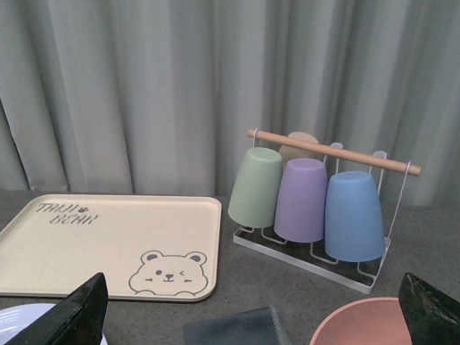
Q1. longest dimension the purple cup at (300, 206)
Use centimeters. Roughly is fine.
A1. 12

